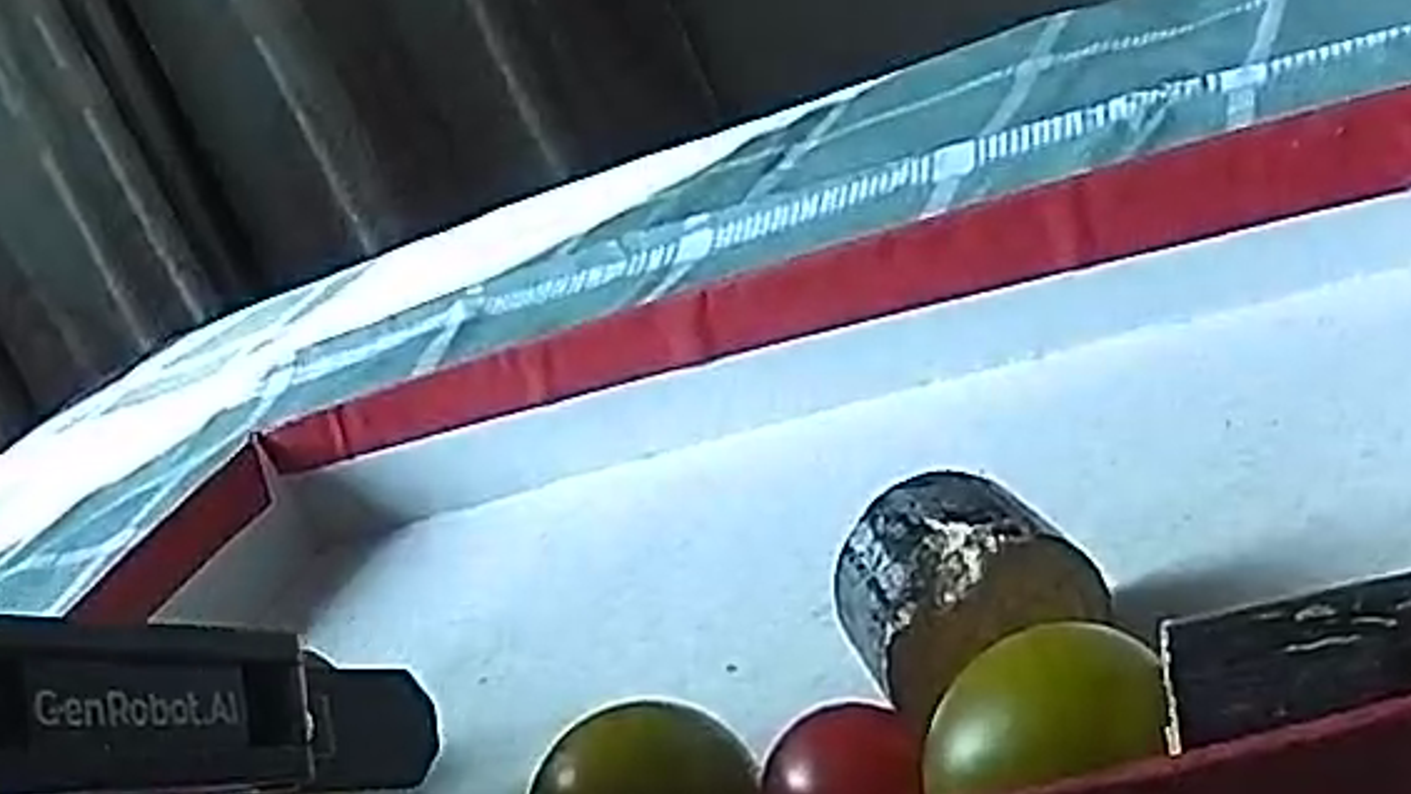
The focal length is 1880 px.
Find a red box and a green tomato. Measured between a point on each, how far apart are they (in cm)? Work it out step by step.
Red box: pixel (1262, 360), depth ~ 34.1 cm
Green tomato: pixel (623, 777), depth ~ 24.5 cm
Offset in the image plane ~ 12.4 cm
Depth offset = 34.1 - 24.5 = 9.6 cm
Total distance = sqrt(offset in the image plane**2 + depth offset**2) = sqrt(12.4**2 + 9.6**2) = 15.7 cm
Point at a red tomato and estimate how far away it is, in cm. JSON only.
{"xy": [845, 755], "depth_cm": 24.2}
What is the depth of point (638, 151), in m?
1.451
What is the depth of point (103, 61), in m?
1.115
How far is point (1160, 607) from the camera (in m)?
0.286
